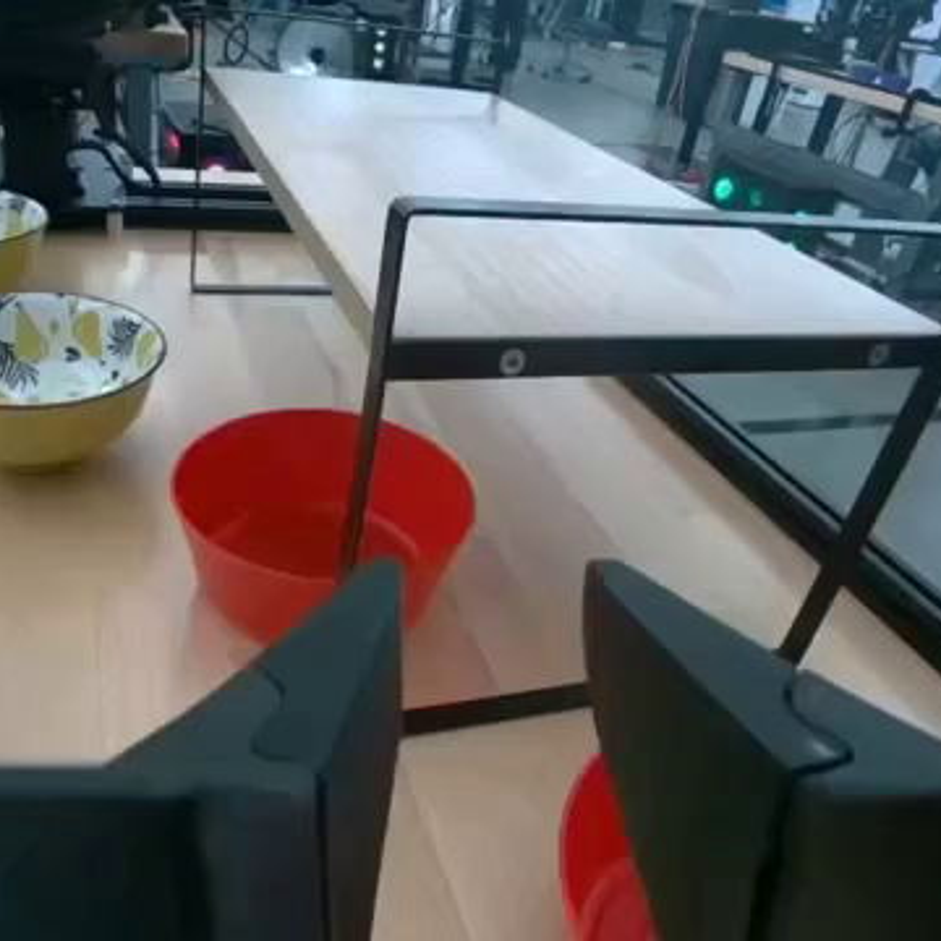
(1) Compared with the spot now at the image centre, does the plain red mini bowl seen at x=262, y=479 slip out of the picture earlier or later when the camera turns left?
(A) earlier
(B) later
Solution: (B) later
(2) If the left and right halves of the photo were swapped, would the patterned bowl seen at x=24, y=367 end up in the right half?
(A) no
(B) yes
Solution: (B) yes
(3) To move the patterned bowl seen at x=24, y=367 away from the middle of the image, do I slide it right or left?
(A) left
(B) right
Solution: (A) left
